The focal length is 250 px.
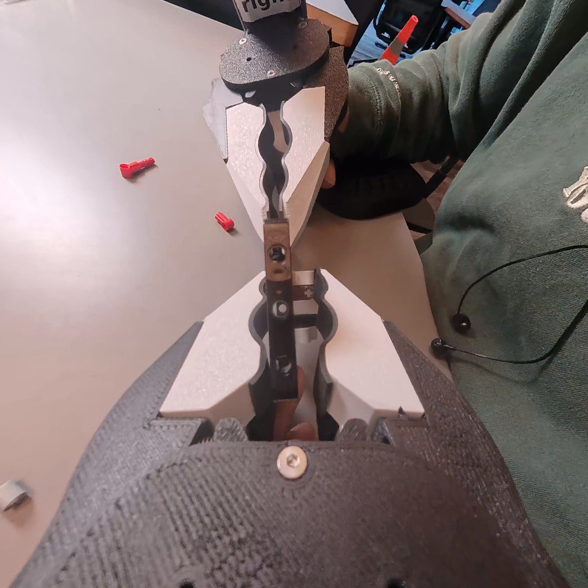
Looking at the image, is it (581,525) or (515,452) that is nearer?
(581,525)

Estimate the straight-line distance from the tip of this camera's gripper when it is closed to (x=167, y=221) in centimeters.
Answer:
11.8

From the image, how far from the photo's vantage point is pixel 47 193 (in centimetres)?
17.7

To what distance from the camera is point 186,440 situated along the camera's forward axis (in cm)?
5.7

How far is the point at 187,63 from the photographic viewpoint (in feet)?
1.090

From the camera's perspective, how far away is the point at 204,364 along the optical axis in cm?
7.6

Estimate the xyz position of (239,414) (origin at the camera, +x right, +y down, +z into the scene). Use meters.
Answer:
(-0.015, 0.034, 0.069)

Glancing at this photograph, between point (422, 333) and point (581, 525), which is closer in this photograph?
point (581, 525)

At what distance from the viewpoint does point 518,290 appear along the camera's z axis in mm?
185

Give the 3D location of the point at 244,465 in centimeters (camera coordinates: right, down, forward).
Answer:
(-1.0, 3.4, 5.0)

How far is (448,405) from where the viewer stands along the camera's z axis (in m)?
0.065

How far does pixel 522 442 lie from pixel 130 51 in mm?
552

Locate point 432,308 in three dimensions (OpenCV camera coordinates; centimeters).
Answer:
(13.4, 1.4, 23.8)

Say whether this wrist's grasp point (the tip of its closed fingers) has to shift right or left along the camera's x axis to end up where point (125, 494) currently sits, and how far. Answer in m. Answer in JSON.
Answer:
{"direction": "left", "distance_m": 0.031}

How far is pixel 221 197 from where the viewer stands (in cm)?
22.7

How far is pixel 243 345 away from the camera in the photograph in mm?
83

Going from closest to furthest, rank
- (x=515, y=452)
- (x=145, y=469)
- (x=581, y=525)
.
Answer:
(x=145, y=469), (x=581, y=525), (x=515, y=452)

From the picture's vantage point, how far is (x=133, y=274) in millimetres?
167

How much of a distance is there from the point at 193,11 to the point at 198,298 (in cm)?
58.7

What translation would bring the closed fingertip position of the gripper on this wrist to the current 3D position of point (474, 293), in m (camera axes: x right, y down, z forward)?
(0.158, 0.014, 0.063)

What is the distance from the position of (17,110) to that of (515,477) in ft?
1.545

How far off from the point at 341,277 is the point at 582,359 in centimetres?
16.0

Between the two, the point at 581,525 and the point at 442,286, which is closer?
the point at 581,525

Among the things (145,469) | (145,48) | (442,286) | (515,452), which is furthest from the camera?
(145,48)

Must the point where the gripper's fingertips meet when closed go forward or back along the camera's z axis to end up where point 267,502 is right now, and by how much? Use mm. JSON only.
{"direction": "back", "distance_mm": 108}

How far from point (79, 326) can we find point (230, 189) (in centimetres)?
16.4

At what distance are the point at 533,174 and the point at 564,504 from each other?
0.721 ft
